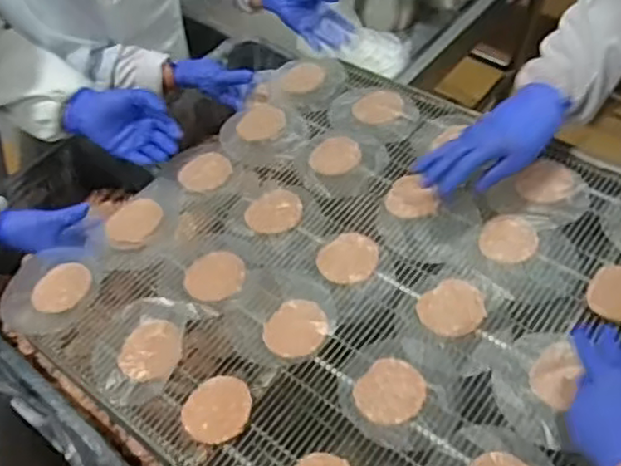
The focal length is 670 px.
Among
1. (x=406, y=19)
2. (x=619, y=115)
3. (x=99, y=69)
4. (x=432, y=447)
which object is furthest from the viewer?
(x=619, y=115)

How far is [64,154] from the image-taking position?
1.074 m

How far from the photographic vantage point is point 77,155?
1089mm

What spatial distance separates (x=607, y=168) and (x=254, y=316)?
49.2cm

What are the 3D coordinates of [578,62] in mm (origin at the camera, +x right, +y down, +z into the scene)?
(322, -206, 817)

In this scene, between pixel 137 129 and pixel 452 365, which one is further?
pixel 137 129

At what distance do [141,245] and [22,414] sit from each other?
0.456 meters

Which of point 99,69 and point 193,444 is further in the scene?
point 99,69

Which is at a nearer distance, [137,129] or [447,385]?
[447,385]

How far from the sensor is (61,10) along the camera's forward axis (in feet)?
3.143

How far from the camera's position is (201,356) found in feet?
2.333

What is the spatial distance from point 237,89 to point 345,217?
350 millimetres

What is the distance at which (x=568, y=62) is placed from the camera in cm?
82.5

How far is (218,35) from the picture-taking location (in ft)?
4.397

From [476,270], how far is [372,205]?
15.1cm

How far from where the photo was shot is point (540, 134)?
0.793m

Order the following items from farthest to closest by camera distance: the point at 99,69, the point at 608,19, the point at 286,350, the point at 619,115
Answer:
1. the point at 619,115
2. the point at 99,69
3. the point at 608,19
4. the point at 286,350

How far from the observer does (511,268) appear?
77.9cm

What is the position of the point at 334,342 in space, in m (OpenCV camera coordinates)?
(0.026, 0.117, 0.718)

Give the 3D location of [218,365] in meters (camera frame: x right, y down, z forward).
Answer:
(-0.097, 0.139, 0.703)

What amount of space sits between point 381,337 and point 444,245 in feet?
0.498

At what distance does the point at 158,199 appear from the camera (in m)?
0.862
